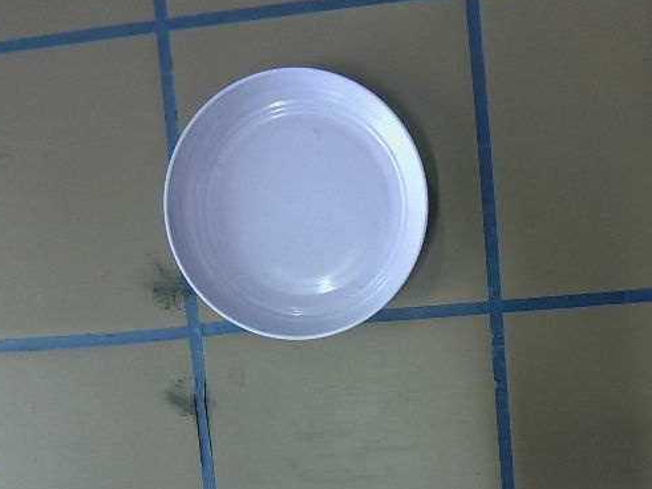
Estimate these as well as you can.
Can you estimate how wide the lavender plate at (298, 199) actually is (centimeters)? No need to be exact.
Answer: 20 cm.
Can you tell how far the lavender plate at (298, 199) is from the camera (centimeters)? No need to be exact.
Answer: 48 cm.
